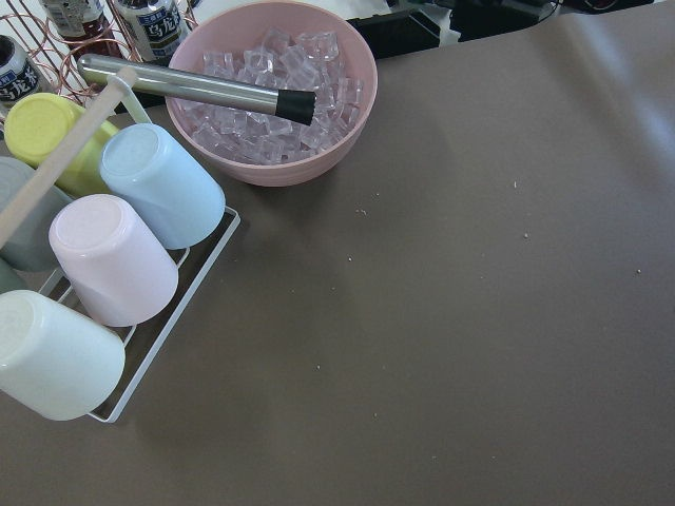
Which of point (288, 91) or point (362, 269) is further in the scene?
point (362, 269)

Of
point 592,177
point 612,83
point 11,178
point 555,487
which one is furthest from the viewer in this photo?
point 612,83

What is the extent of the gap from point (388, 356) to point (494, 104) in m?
0.317

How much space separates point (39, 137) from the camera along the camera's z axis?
35.9 cm

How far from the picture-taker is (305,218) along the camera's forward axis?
51.1 centimetres

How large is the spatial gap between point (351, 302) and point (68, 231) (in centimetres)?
25.1

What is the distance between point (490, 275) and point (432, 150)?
154 mm

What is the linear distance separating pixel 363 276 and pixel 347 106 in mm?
168

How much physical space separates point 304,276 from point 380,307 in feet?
0.265

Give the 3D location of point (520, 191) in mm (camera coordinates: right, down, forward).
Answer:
(194, -69, 521)

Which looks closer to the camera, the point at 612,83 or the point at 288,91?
the point at 288,91

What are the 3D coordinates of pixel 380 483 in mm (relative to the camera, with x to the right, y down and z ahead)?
(36, 193, 416)

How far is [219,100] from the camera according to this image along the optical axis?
445 millimetres

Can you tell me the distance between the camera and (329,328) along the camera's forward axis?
0.467 meters

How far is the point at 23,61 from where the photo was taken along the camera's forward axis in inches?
20.00

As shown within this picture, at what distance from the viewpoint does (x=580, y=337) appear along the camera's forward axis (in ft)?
1.514

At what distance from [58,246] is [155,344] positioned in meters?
0.155

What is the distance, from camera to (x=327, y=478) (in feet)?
1.371

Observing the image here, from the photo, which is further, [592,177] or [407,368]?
[592,177]

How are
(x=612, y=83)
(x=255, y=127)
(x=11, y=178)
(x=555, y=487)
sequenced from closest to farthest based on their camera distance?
1. (x=11, y=178)
2. (x=555, y=487)
3. (x=255, y=127)
4. (x=612, y=83)

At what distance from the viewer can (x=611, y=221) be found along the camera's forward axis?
507 mm

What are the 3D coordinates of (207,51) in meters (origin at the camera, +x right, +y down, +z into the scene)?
(-0.133, -0.209, 0.500)

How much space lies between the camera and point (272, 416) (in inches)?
17.19
